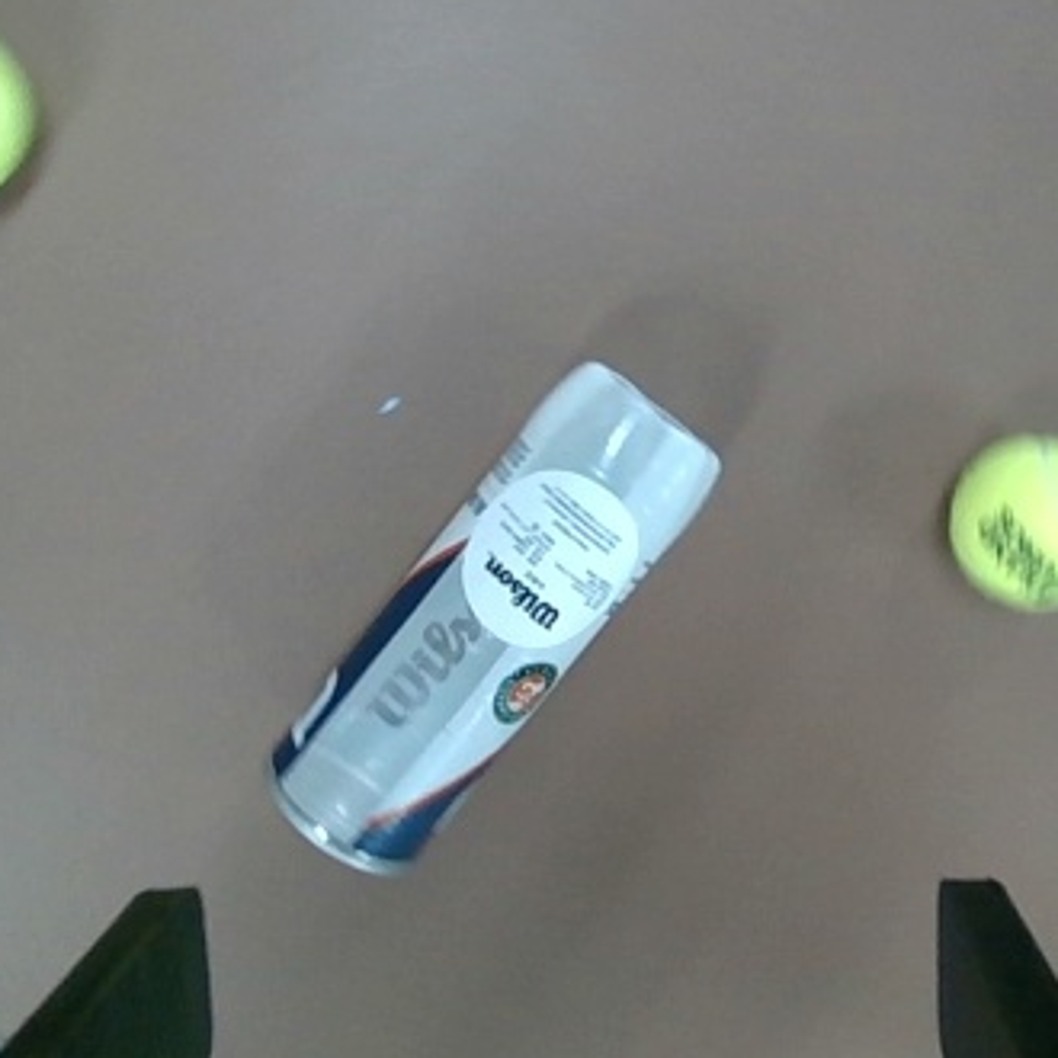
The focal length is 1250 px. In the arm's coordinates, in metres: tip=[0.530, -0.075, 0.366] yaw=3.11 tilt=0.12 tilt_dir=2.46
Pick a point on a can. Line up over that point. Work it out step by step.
Can: at (498, 613)
Going straight down, the gripper lands at: (540, 457)
Offset right in the image ≈ -0.018 m
Offset up in the image ≈ -0.058 m
Image right, in the arm's axes = (cos(yaw), sin(yaw)) = (cos(3.11), sin(3.11)) = (-1.000, 0.032)
Image up, in the arm's axes = (-sin(yaw), cos(yaw)) = (-0.032, -1.000)
Move = offset right × image right + offset up × image up = -0.018 × (-1.000, 0.032) + (-0.058) × (-0.032, -1.000) = (0.020, 0.057) m
Target = tip + move = (0.530, -0.075) + (0.020, 0.057) = (0.550, -0.018) m
Distance to move = √(0.020² + 0.057²) = 0.060 m
Lined up before moving (within 0.02 m)? 0.060 ≥ 0.02, so no
